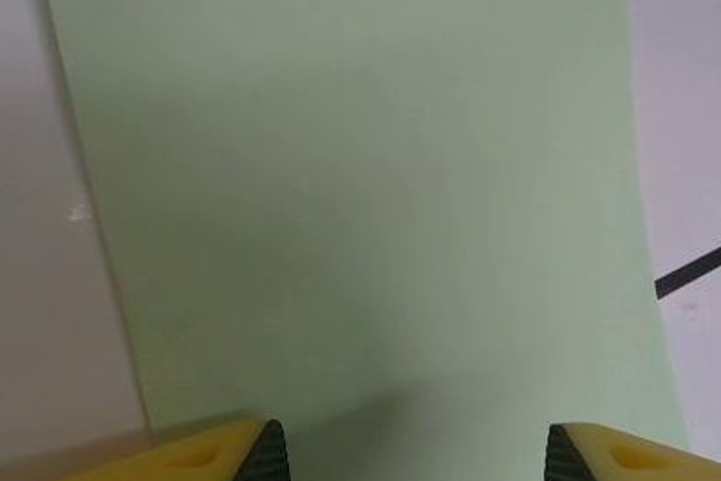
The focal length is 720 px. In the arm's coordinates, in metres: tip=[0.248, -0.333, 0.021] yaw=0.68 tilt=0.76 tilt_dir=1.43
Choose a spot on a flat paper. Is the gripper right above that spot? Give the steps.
Flat paper: pixel (355, 118)
Spot straight below the gripper: (365, 430)
Error right in the image: about -0.002 m
Error up in the image: about 0.045 m
Image right, in the arm's axes = (cos(yaw), sin(yaw)) = (cos(0.68), sin(0.68)) = (0.778, 0.629)
Image up, in the arm's axes = (-sin(yaw), cos(yaw)) = (-0.629, 0.778)
Move = error right * image right + error up * image up = -0.002 * (0.778, 0.629) + 0.045 * (-0.629, 0.778) = (-0.030, 0.034) m
Target = tip + move = (0.248, -0.333) + (-0.030, 0.034) = (0.218, -0.299) m
Distance to move = sqrt((-0.030)^2 + 0.034^2) = 0.045 m
Lined up (within 0.02 m)? 0.045 >= 0.02, so no
